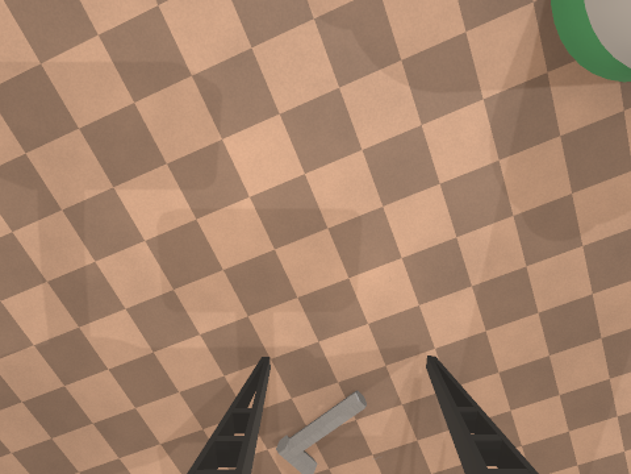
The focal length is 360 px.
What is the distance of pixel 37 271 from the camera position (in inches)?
5.83

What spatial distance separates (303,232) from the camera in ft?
0.47

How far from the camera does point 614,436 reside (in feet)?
0.56

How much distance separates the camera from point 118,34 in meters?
0.12

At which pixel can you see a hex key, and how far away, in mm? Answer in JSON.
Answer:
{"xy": [317, 431], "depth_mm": 162}

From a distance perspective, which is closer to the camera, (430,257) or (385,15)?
(385,15)

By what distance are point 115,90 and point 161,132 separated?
0.066ft

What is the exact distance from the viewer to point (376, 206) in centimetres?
13.8

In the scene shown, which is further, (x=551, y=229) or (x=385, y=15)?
(x=551, y=229)

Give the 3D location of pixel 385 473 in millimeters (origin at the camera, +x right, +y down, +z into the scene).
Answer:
(36, 119, 179)

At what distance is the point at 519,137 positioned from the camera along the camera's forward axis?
0.13m

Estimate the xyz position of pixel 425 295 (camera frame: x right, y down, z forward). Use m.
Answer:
(0.046, 0.025, 0.150)

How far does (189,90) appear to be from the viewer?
0.416 ft

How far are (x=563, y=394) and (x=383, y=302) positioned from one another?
0.10m

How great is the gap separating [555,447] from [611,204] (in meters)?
0.12

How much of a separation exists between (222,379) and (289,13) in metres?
0.15

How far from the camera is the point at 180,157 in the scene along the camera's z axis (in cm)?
13.4
